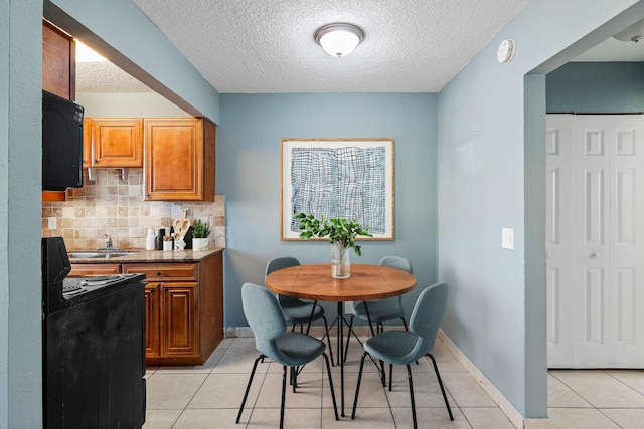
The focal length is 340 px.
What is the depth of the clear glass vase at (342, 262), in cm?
249.8
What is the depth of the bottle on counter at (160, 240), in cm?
342.4
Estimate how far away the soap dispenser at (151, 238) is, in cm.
337.0
